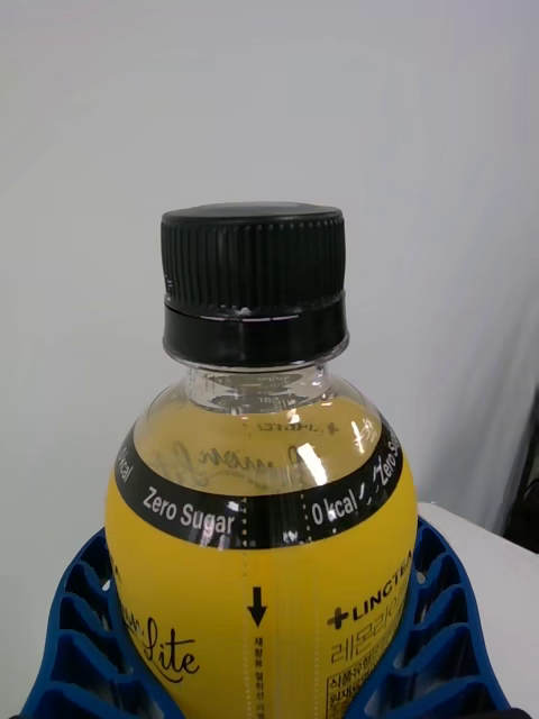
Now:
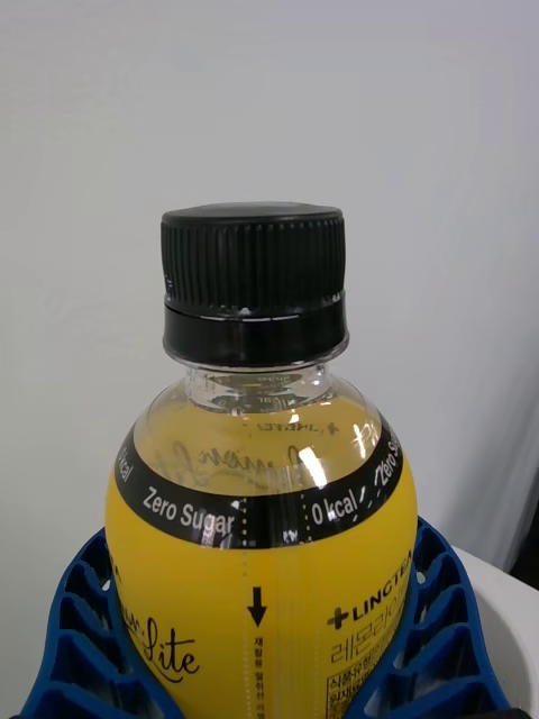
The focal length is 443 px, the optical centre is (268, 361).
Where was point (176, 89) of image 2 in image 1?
[191, 175]
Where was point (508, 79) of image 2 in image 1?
[448, 115]
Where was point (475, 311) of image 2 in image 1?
[433, 301]
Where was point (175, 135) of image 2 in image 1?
[191, 204]
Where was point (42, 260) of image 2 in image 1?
[114, 291]
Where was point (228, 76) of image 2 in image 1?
[224, 160]
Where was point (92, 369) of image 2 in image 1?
[144, 357]
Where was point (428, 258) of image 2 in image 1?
[385, 263]
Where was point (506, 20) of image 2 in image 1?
[442, 73]
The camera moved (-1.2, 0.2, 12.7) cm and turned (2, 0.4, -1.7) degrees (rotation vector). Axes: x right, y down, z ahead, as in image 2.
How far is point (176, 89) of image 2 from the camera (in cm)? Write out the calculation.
Match in image 1: (191, 175)
Lens distortion: small
Corrected for the turn = (191, 175) rotated by (-2, -0.4, 1.7) degrees = (194, 191)
Shift in y = 191 − 89 = 102 px
Pixels from centre = 191 − 361 = -170 px
Depth = (focal length × move down − pixels from centre × move ahead) ÷ shift = (443 × 0.2 − (-170) × 12.7) ÷ 102 = (88.6 − (-2159)) ÷ 102 = 2247.6 ÷ 102 = 22.0 cm
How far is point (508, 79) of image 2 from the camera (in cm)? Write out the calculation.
Match in image 1: (448, 115)
Lens distortion: small
Corrected for the turn = (448, 115) rotated by (-2, -0.4, 1.7) degrees = (448, 141)
Shift in y = 141 − 79 = 62 px
Pixels from centre = 141 − 361 = -220 px
Depth = (focal length × move down − pixels from centre × move ahead) ÷ shift = (443 × 0.2 − (-220) × 12.7) ÷ 62 = (88.6 − (-2794)) ÷ 62 = 2882.6 ÷ 62 = 46.5 cm
